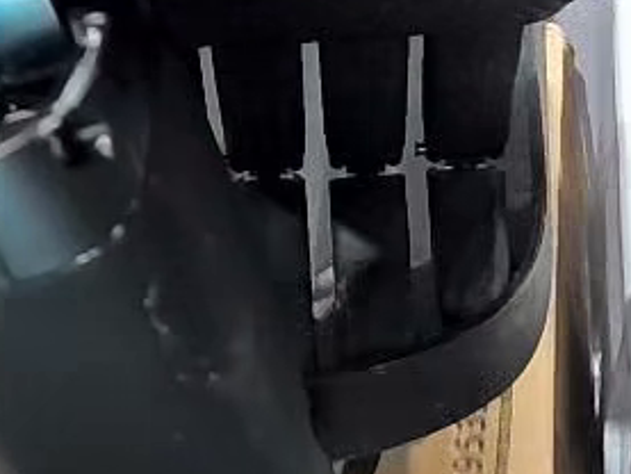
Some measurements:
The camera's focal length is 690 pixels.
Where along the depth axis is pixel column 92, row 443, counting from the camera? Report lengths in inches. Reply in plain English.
Roughly 2.4 inches.
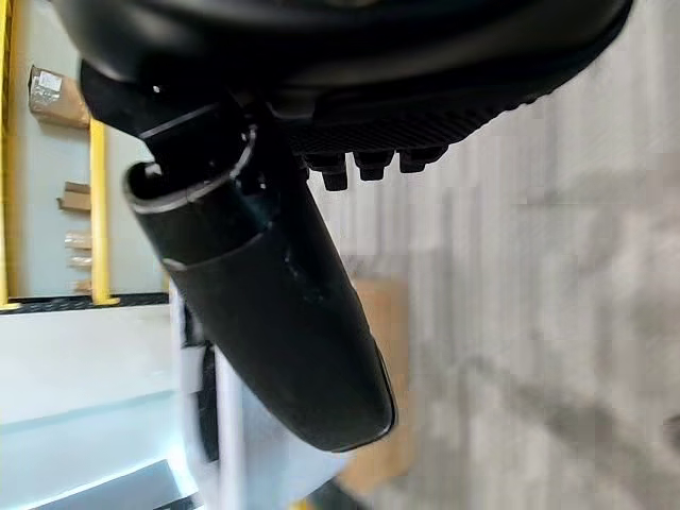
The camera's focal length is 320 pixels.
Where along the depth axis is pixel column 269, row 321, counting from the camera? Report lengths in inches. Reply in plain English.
Roughly 2.5 inches.
